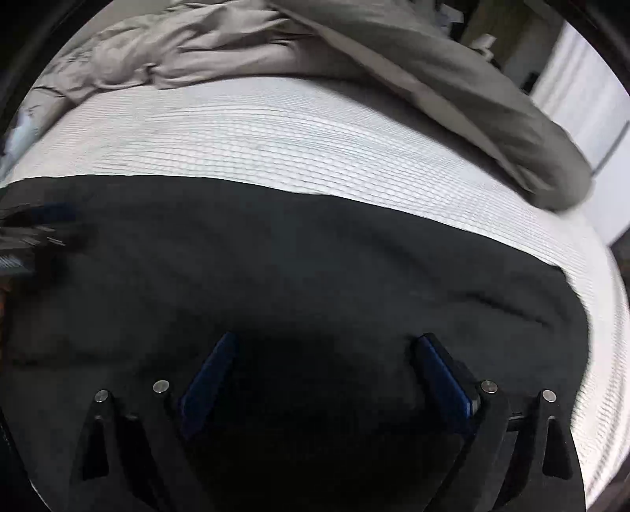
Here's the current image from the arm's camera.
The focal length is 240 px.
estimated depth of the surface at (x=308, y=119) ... 11.8 inches
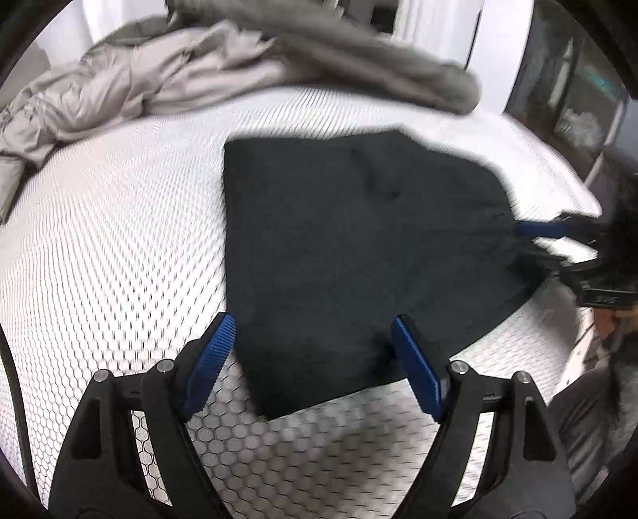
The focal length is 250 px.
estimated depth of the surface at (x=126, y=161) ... 11.8 inches
